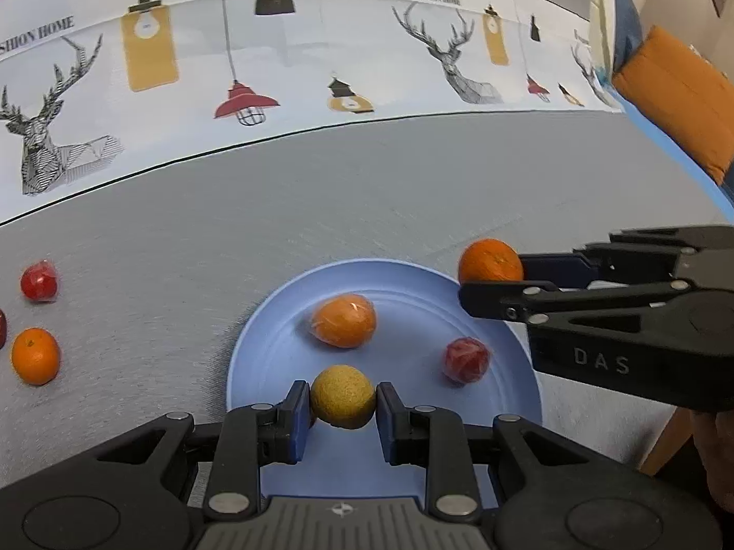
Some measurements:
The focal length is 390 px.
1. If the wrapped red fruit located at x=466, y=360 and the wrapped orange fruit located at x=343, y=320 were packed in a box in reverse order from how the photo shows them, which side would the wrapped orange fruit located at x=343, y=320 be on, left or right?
Right
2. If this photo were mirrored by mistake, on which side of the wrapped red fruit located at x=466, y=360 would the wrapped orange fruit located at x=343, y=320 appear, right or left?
Right
